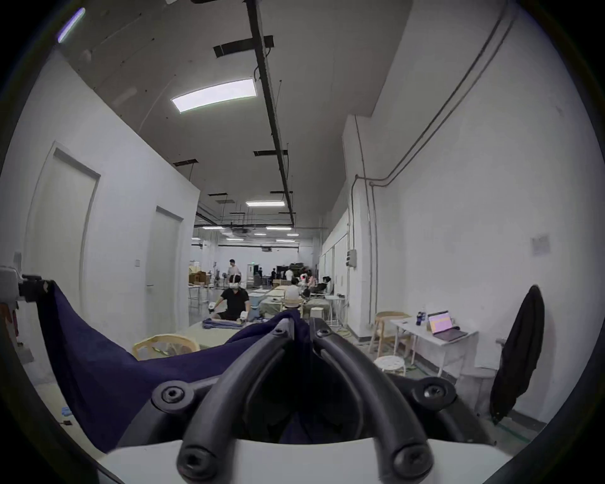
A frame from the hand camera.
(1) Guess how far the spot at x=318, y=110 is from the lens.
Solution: 147.0 in
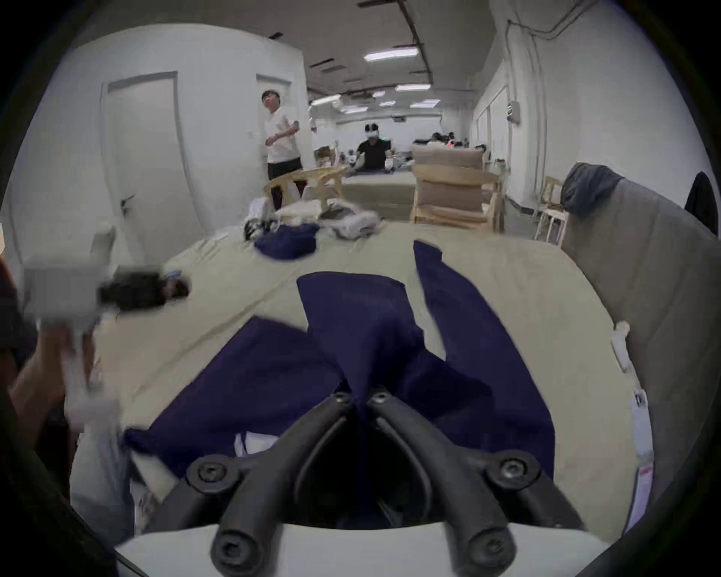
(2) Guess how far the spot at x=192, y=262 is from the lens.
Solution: 31.8 in
